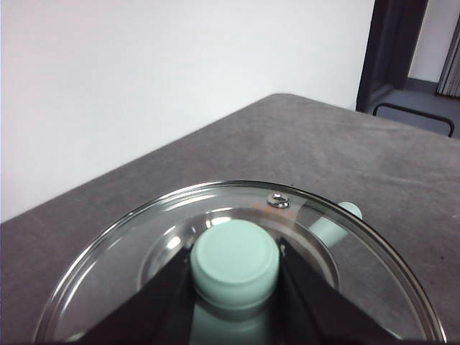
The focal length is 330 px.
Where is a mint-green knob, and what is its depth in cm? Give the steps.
Pixel: (235, 255)
Edge pixels: (235, 220), (235, 309)
Span in pixels = 309 − 220 = 89 px
True span ≈ 3.1 cm
Depth = focal length × true span / span in pixels = 330 × 3.1 / 89 = 11.5 cm
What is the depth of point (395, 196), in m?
0.552
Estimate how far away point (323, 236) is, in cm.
17.6
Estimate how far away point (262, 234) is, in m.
0.115
